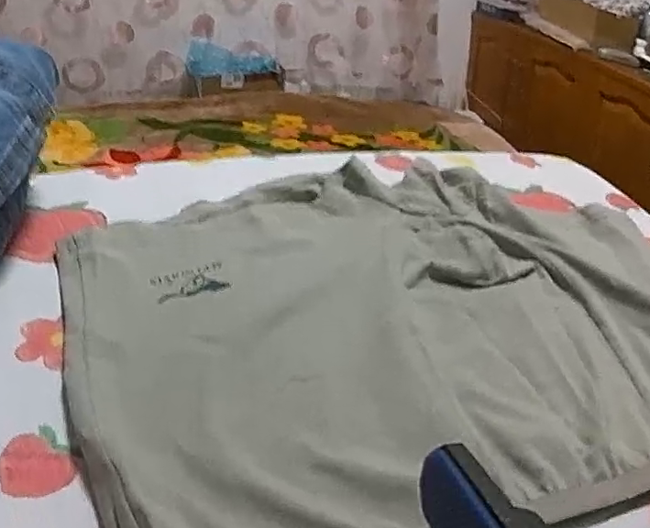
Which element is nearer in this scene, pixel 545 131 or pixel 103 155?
pixel 103 155

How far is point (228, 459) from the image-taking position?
8.16 inches

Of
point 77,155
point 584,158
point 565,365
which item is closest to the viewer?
point 565,365

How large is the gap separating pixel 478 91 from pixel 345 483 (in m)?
2.273

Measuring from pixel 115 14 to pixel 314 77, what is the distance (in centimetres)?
81.2

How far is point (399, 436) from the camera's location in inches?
8.89

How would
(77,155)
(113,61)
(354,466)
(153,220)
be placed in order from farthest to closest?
(113,61)
(77,155)
(153,220)
(354,466)

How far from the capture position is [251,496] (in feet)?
0.636

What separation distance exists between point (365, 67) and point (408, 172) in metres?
1.910

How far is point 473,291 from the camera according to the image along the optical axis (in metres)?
0.316

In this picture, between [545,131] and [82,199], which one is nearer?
[82,199]

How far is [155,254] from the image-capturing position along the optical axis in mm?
326

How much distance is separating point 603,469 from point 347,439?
0.399 ft

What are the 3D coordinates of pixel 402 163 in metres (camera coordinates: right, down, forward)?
(0.069, -0.085, 0.482)

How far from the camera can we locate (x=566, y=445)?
9.14 inches

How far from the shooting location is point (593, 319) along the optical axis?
0.316 m

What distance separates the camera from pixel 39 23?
1.876m

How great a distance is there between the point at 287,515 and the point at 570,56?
6.247ft

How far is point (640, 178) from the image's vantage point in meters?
1.473

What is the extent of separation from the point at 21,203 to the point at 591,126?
5.717 ft

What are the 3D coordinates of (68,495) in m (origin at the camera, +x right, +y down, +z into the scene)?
(-0.094, 0.088, 0.186)

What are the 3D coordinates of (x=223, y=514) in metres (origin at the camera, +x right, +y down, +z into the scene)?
(-0.033, 0.089, 0.187)
